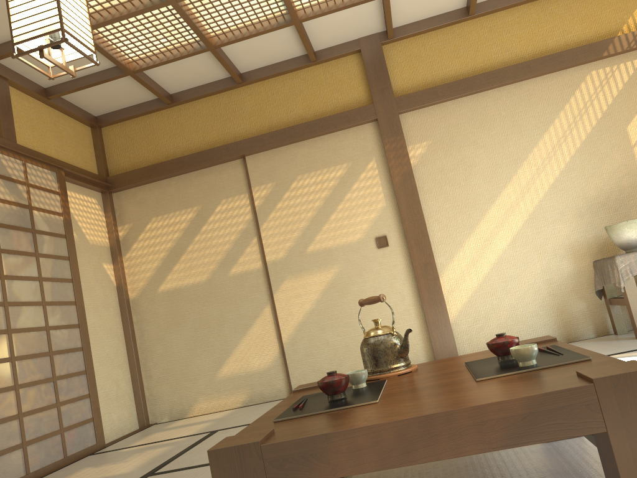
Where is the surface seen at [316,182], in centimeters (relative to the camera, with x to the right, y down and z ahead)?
(-2, -51, 501)

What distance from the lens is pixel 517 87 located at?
15.6 ft

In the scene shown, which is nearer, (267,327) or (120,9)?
(120,9)

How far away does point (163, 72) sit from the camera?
4.85 meters

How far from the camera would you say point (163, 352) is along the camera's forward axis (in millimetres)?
5135

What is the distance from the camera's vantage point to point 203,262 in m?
5.16

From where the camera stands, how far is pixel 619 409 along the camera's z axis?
1141 millimetres

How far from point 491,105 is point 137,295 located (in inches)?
145

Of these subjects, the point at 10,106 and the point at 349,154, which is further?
the point at 349,154

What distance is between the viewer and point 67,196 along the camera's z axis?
456cm

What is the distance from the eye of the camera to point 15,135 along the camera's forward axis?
4.19 metres

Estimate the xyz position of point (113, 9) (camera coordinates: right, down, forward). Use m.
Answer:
(-1.42, -1.59, 3.81)

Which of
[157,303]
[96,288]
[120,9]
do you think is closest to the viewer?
[120,9]

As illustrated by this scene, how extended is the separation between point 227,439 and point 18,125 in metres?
3.91

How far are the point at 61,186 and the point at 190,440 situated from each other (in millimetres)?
2325

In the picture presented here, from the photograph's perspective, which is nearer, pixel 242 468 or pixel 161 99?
pixel 242 468

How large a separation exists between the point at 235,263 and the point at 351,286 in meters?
1.10

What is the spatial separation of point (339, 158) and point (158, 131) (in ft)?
5.94

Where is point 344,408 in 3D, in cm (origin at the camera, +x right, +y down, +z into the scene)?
(7, 46, 151)

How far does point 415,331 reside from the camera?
4711 mm

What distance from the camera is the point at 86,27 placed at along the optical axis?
228 centimetres

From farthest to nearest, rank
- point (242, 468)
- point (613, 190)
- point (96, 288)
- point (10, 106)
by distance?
point (96, 288), point (613, 190), point (10, 106), point (242, 468)

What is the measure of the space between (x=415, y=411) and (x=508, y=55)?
4.31 m
